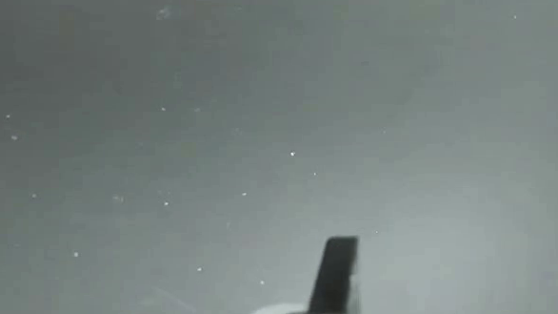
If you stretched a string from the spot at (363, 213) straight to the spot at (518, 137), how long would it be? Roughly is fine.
approx. 14 cm
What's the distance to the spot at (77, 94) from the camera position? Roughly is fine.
approx. 40 cm
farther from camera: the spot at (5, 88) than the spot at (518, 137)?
no
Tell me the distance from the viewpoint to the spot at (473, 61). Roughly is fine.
approx. 49 cm
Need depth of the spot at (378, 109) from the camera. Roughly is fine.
approx. 44 cm
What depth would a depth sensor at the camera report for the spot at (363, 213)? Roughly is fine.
approx. 40 cm
